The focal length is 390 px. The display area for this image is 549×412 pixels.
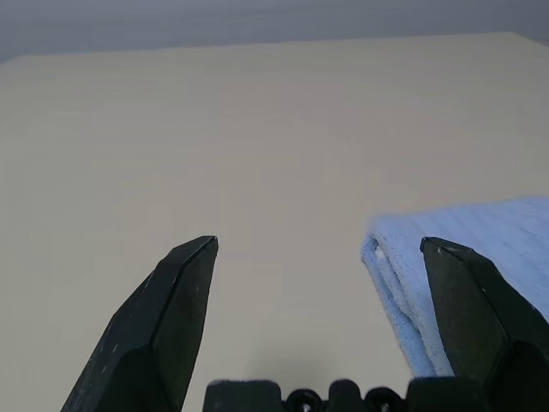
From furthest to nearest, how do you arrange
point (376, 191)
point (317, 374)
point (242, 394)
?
point (376, 191), point (317, 374), point (242, 394)

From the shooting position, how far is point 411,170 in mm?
374

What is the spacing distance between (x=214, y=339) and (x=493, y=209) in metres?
0.19

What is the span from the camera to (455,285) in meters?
0.10

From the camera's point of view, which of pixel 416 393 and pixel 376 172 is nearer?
pixel 416 393

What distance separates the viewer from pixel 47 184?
38.7 centimetres

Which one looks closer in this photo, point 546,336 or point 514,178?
point 546,336

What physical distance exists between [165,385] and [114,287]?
0.620 feet

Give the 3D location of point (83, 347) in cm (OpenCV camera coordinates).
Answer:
(-10.5, 7.8, 21.0)

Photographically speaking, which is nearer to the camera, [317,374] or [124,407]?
[124,407]

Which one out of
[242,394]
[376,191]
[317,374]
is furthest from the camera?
[376,191]

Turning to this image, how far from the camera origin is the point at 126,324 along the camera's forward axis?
0.08m

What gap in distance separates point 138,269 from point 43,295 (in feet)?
0.20

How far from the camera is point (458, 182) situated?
351 mm

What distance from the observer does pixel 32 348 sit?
0.21 metres

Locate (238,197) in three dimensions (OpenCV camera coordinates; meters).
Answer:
(-0.032, -0.007, 0.345)

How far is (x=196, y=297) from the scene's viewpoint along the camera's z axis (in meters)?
0.10

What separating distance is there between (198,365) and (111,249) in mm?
131

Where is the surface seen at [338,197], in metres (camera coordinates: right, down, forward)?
(0.055, -0.007, 0.337)

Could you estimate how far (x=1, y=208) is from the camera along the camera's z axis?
347mm

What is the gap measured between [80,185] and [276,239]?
219 millimetres

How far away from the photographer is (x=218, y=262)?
27.0 centimetres

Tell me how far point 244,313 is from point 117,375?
16.2 cm
